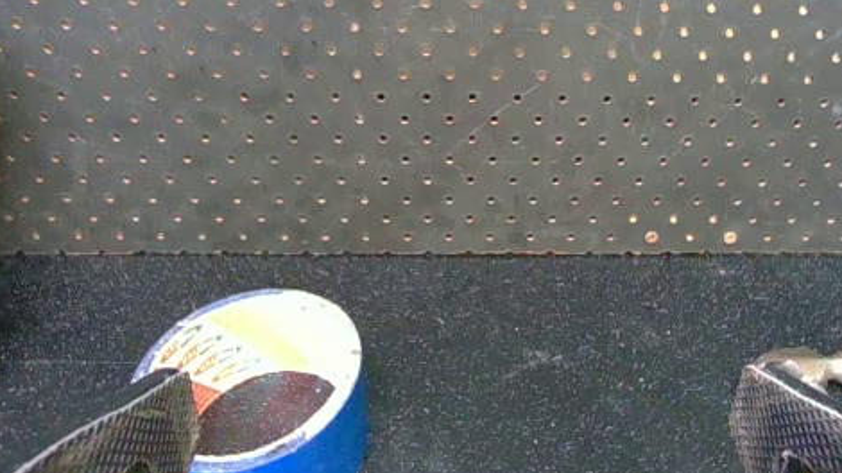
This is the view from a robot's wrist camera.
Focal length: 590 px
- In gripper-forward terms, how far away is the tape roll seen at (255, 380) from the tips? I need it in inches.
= 5.0
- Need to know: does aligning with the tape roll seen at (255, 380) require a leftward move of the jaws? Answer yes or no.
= yes
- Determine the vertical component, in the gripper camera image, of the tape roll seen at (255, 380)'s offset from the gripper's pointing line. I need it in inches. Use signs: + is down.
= 5.3
